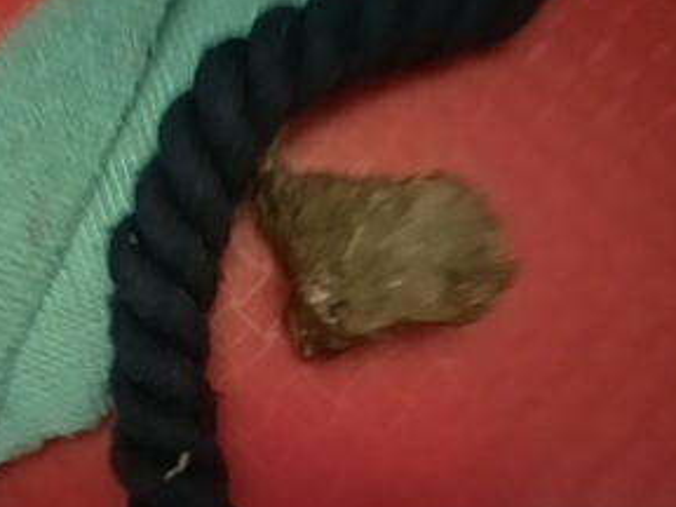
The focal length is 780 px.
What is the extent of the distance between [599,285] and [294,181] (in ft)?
0.19

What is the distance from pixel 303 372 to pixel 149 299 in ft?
0.11

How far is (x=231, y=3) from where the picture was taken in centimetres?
13.2

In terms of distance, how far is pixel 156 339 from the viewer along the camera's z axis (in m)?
0.12

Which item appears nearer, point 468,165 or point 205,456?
point 205,456

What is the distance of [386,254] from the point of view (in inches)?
4.41

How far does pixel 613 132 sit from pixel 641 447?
5.5 centimetres

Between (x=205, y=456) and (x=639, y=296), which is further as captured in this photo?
(x=639, y=296)

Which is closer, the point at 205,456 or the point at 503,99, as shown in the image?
the point at 205,456

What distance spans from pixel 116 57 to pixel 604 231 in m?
0.09

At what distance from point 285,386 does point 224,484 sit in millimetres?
22

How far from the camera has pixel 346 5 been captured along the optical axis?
125 mm

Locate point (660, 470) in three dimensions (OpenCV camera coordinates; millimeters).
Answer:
(56, 38, 142)

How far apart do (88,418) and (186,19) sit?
69 mm

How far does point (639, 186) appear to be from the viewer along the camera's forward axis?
148 millimetres

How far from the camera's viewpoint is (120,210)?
4.94 inches

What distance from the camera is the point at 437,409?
0.451 ft

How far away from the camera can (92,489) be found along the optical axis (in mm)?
126

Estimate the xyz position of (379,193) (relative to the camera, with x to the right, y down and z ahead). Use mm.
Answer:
(6, -8, 114)

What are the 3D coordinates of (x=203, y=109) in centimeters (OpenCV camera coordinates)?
(-2.0, -2.2, 11.8)

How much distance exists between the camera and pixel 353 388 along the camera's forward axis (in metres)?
0.14
